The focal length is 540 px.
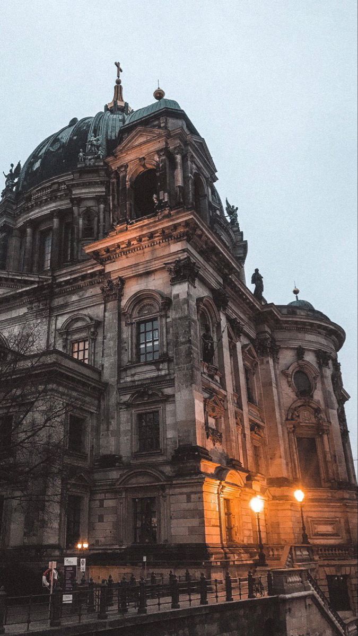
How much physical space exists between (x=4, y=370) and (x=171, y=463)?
954 cm

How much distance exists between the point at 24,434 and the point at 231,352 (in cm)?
1512

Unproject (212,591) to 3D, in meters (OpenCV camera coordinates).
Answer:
(1.27, 10.21, 20.36)

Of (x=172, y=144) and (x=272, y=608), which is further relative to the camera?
(x=172, y=144)

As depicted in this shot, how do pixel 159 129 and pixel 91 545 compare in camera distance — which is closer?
pixel 91 545

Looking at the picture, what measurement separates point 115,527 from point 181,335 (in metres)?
10.5

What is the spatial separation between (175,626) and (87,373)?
53.6 ft

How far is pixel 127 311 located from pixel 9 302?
10.7 meters

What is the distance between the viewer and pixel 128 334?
3206 centimetres

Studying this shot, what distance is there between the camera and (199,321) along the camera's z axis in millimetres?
31578

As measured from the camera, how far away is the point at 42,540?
981 inches

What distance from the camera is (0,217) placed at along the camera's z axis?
5209cm

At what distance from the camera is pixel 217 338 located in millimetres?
34031

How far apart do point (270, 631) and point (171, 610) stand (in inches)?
292

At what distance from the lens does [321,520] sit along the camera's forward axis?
130ft

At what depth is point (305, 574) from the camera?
24703 millimetres

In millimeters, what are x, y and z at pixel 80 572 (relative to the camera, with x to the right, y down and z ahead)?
(-4842, 12508, 26750)

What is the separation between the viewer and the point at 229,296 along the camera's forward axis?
3759 centimetres

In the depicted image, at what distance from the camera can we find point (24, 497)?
25.1 m

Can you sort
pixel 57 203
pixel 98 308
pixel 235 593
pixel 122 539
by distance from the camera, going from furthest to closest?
1. pixel 57 203
2. pixel 98 308
3. pixel 122 539
4. pixel 235 593

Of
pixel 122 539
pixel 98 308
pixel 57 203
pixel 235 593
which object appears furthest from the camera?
pixel 57 203

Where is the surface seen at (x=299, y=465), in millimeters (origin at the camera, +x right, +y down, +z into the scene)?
(9291, 11308, 41875)
